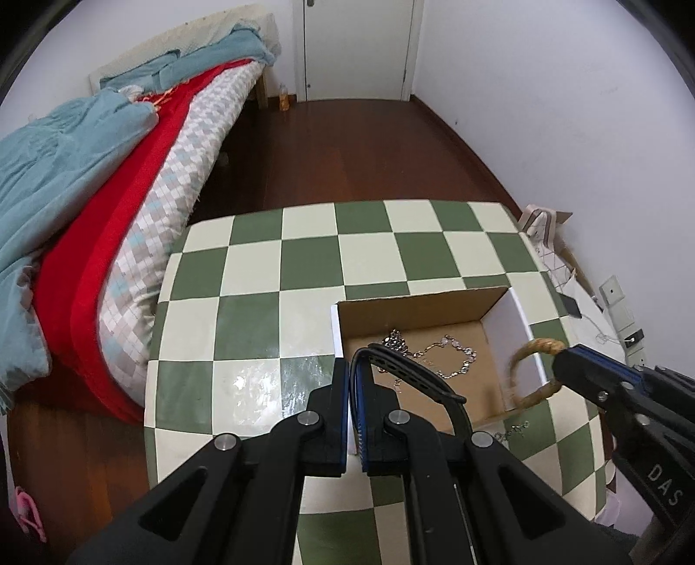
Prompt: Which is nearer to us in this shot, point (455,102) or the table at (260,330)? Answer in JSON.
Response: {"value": "table at (260,330)"}

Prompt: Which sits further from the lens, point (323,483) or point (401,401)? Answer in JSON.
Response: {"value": "point (401,401)"}

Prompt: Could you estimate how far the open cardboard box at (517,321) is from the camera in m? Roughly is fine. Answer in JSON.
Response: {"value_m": 0.22}

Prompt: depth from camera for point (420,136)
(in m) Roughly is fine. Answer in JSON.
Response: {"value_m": 1.39}

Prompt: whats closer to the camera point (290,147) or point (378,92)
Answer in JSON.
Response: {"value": "point (290,147)"}

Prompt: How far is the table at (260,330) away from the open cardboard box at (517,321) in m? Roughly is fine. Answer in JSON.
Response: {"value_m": 0.26}

